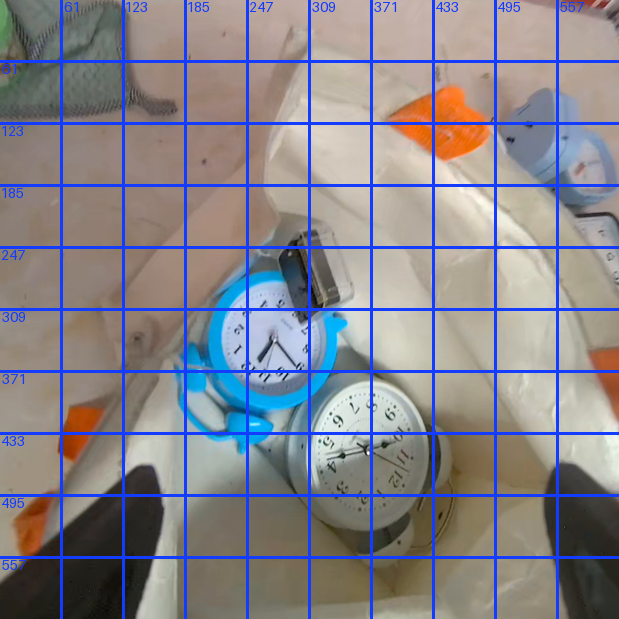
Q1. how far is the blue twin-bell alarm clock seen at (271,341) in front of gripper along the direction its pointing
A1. 215mm

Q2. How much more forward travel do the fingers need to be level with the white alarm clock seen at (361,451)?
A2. 169mm

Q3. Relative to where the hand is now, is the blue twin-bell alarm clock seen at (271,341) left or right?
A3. Left

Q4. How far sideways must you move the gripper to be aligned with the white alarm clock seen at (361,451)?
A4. Right by 8mm

